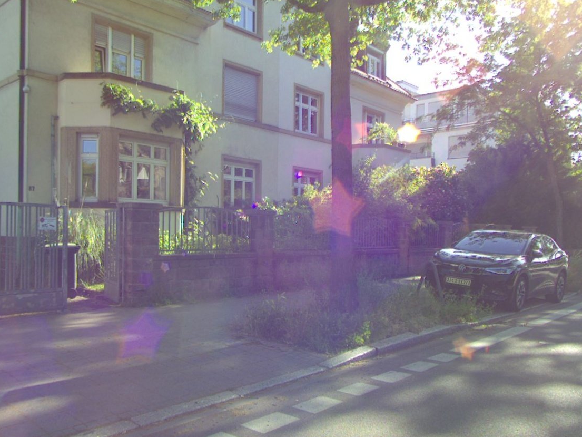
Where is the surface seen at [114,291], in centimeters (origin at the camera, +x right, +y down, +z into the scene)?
(-327, 129, 929)

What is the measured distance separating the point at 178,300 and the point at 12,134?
23.1 feet

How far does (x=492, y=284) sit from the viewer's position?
11.3 m

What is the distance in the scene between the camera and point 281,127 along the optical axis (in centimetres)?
2023

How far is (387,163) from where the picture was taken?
79.2 feet

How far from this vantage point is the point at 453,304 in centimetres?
982

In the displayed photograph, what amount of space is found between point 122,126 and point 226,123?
17.5ft

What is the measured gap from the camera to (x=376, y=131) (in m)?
26.3

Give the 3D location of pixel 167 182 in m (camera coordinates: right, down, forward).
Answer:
(-3.49, -0.98, 14.49)

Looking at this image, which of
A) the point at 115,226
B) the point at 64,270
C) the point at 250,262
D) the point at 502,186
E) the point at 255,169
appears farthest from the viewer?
the point at 502,186

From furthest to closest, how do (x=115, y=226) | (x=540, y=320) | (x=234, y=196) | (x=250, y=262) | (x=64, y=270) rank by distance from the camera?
(x=234, y=196) → (x=250, y=262) → (x=540, y=320) → (x=115, y=226) → (x=64, y=270)

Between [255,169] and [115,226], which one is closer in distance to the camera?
[115,226]

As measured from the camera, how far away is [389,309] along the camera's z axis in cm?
841

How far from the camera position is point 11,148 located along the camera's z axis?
12.7 m

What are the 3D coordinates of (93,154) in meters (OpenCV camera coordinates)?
(-5.07, -1.59, 12.86)

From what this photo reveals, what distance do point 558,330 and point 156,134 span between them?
32.9 feet

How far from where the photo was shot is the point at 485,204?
29357 millimetres

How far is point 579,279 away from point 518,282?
19.2ft

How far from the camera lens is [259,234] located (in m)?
11.6

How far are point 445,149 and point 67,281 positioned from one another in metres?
37.1

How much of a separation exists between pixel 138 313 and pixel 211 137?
1020 centimetres

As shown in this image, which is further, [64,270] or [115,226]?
[115,226]

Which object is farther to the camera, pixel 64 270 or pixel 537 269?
pixel 537 269
